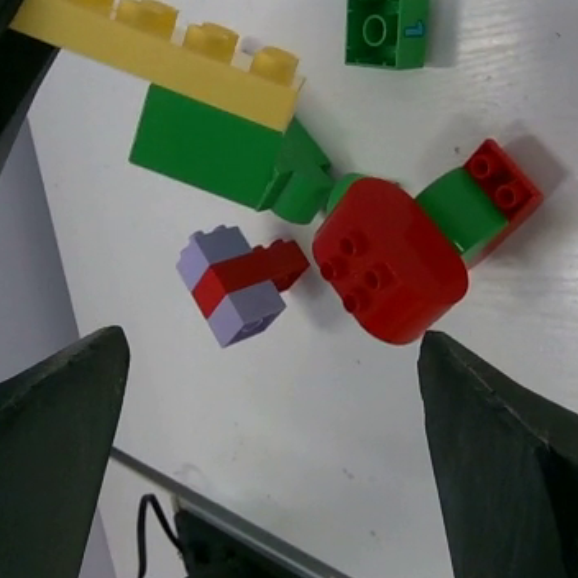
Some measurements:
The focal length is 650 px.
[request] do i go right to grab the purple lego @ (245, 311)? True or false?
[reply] False.
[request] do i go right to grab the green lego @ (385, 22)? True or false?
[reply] True.
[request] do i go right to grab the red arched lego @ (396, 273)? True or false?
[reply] True.
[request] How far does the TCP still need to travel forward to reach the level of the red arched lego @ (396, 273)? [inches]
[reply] Around 2.7 inches.
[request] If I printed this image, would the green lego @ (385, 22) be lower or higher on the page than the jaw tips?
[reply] Higher.
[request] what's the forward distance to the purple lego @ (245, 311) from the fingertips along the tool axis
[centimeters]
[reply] Around 12.1 centimeters.
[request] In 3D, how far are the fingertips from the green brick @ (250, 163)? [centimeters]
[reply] Around 4.2 centimeters.
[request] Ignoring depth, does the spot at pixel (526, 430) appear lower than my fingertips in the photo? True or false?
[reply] True.
